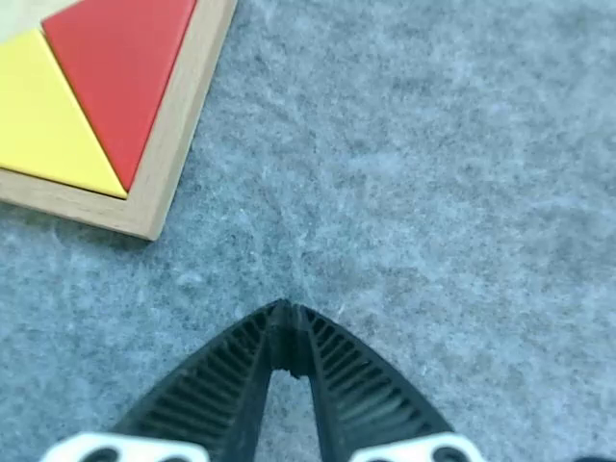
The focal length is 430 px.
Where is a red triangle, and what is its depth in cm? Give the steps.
Location: (116, 47)
Endpoints: (58, 59), (161, 95)
Size in pixels = √((161 - 58)² + (95 - 59)²) = 109 px
True size ≈ 3.6 cm
Depth = focal length · true size / size in pixels = 430 · 3.6 / 109 = 14.2 cm
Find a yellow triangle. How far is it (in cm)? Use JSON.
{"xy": [48, 139], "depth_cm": 13.5}
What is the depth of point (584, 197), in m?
0.139
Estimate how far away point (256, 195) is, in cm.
14.2
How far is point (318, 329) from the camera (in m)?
0.115
